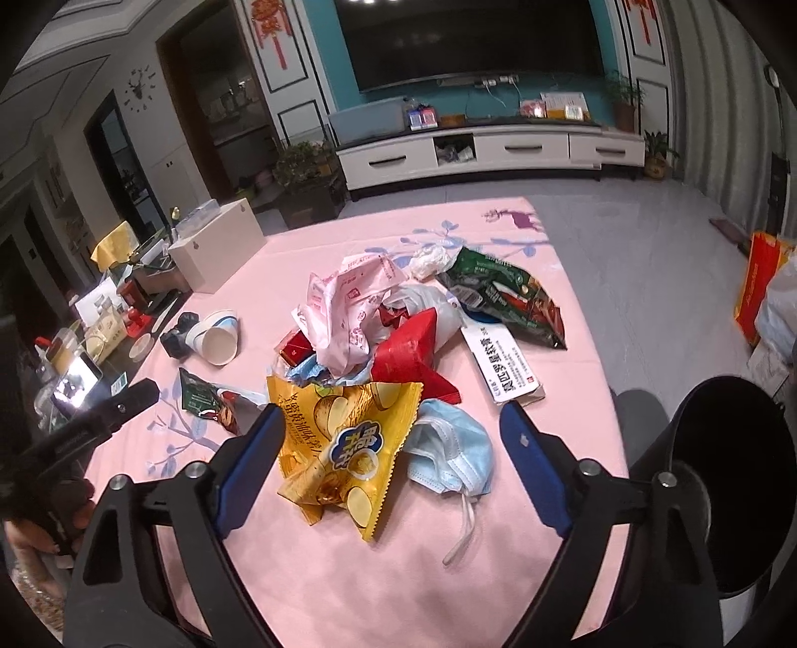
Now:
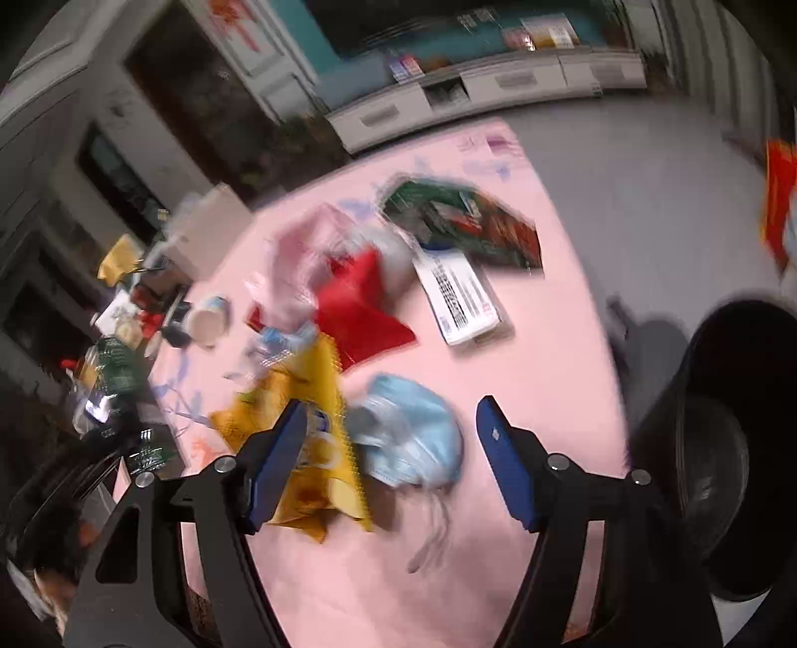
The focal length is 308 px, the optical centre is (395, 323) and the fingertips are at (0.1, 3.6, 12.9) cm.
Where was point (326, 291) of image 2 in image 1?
[382, 341]
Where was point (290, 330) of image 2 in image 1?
[343, 372]
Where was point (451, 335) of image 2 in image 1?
[500, 396]
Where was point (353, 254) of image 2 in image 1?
[408, 310]
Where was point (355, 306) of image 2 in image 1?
[414, 361]
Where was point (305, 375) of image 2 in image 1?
[386, 405]
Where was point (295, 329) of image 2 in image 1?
[347, 372]
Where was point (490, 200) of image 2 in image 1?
[538, 282]
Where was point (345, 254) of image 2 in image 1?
[402, 310]
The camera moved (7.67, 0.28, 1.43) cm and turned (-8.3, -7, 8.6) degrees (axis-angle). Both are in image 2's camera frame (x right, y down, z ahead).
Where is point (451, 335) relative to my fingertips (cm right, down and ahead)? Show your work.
Same point in image 1: (500, 396)
Lens distortion: too large to triangulate
Estimated depth ≈ 20.6 cm
Right of the camera = (x − centre x) × depth ÷ focal length = (451 − 395) × 20.6 ÷ 308 = 3.7 cm
Down from the camera = (y − centre y) × depth ÷ focal length = (335 − 323) × 20.6 ÷ 308 = 0.8 cm
Offset = (right, down, depth) − fingertips = (3.7, 0.8, 20.6) − (0.1, 3.6, 12.9) = (3.6, -2.8, 7.7) cm
Would the fingertips close on that exact spot? no
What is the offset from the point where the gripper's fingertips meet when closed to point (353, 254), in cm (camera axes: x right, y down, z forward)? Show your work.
Same point in image 1: (408, 310)
Lens distortion: small
With the camera's turn undone = (408, 310) rotated by (8.3, 7, -8.6) degrees = (441, 260)
Disparity in x = 441 − 353 = 88 px
Pixels from centre = 441 − 395 = 46 px
Depth = (focal length × move right − pixels from centre × move ahead) ÷ disparity = (308 × 7.67 − 46 × 1.43) ÷ 88 = (2362.36 − 65.78) ÷ 88 = 2296.58 ÷ 88 = 26.1 cm
Right of the camera ≈ -3.6 cm
Down from the camera ≈ -6.0 cm
Offset = (right, down, depth) − fingertips = (-3.6, -6.0, 26.1) − (0.1, 3.6, 12.9) = (-3.7, -9.6, 13.2) cm
Would the fingertips close on that exact spot? no
